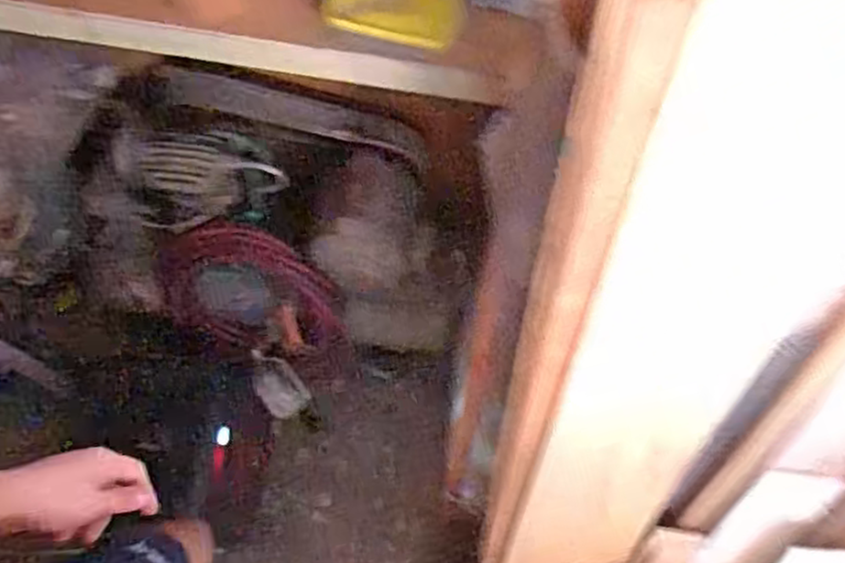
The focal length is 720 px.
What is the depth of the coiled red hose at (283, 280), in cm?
126.6
